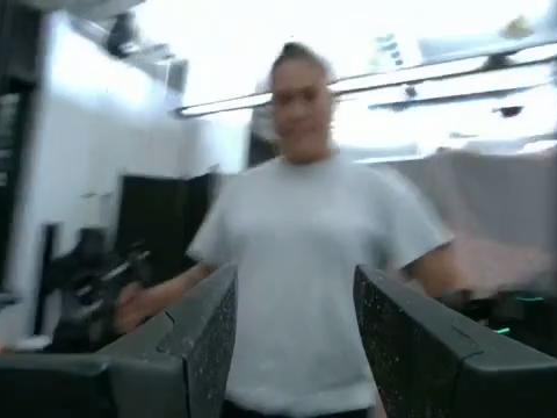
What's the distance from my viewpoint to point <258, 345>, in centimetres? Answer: The camera is 63.0cm from point <258, 345>.
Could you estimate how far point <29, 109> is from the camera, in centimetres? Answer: It's roughly 271.2cm from the lens.
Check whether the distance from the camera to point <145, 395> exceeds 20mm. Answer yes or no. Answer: yes
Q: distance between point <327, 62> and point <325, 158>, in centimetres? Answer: Close to 17.9cm.
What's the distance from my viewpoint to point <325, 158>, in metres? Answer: Approximately 0.699m.
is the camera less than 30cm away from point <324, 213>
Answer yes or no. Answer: no
